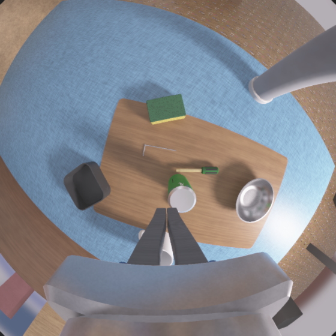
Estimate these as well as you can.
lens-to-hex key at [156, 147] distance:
38 cm
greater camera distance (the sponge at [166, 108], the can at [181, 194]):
the sponge
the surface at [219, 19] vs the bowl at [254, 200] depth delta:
49 cm
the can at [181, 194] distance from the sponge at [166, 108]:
20 cm
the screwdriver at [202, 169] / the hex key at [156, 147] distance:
13 cm
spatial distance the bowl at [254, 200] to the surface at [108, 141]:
47 cm
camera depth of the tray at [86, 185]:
39 cm
